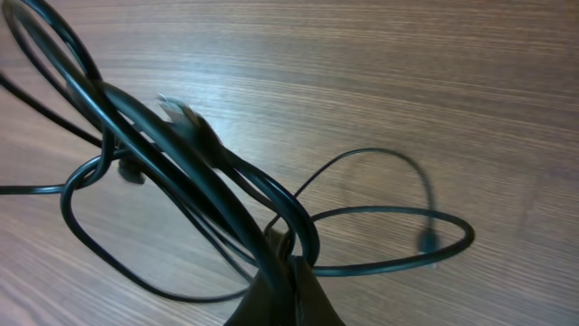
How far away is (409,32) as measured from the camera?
29.1cm

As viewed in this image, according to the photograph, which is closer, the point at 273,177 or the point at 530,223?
the point at 530,223

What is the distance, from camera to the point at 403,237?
0.280 metres

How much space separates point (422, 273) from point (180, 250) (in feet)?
0.898

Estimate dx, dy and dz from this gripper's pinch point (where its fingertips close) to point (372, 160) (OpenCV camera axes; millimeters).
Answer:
(86, -37, 200)

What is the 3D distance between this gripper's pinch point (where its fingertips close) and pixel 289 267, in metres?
0.009

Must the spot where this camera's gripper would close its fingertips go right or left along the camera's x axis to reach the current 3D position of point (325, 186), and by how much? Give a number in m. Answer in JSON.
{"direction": "right", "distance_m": 0.041}

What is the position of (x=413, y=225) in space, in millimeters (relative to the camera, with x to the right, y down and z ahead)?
(121, 59, 278)

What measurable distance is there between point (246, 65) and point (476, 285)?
32.5 cm

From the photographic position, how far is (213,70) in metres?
0.364

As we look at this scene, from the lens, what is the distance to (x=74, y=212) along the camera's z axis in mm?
426

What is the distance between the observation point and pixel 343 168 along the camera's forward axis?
0.994 feet

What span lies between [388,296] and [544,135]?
19.8 centimetres

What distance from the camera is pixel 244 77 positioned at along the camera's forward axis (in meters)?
0.349

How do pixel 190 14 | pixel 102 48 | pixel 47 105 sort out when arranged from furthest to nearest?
pixel 47 105, pixel 102 48, pixel 190 14

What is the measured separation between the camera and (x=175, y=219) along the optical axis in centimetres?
36.7

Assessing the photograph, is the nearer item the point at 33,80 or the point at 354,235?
the point at 354,235

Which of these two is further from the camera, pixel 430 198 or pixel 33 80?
pixel 33 80

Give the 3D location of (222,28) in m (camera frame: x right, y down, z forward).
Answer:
(-0.080, -0.167, 0.364)

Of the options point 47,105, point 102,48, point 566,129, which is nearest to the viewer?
point 566,129

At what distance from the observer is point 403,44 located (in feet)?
0.958

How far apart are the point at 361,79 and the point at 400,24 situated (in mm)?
65

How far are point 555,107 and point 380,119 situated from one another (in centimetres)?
14.3

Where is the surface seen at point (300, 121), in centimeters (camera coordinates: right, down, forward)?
(1.6, -4.4, 32.2)

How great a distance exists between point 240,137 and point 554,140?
0.298 m

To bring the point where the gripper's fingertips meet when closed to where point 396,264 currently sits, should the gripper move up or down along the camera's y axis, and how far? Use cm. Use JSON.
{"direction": "down", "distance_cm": 6.3}

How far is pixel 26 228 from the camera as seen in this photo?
18.10 inches
